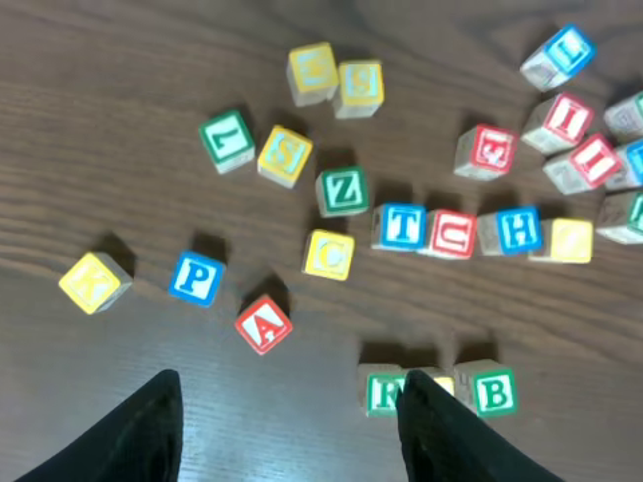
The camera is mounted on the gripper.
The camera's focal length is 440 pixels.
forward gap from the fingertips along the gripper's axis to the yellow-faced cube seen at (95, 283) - 17.6 centimeters
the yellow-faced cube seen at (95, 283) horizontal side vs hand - Left
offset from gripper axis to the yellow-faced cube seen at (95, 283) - Left: 12.7 centimeters, down: 8.0 centimeters
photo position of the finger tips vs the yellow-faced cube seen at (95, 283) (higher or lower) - Lower
